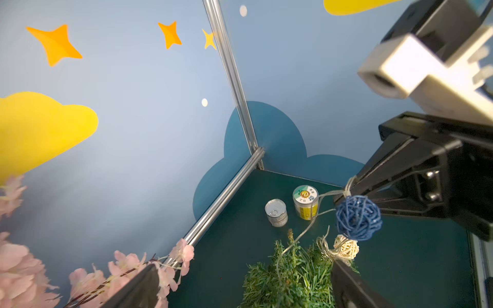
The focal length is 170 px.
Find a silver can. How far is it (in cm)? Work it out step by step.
Pixel: (276, 212)
Opposite edges: (267, 216), (286, 210)
Span in pixels = sqrt((286 - 267)^2 + (216 - 210)^2) = 20 px
Actual span: about 6.8 cm
Distance from the camera = focal length * actual span / span in pixels = 170 * 6.8 / 20 = 57.8 cm
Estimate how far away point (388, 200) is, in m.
0.15
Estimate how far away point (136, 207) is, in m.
0.48
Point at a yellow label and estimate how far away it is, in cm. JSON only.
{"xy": [303, 210], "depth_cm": 58.7}
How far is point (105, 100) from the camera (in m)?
0.38
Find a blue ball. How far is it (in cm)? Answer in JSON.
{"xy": [358, 216], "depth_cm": 13.5}
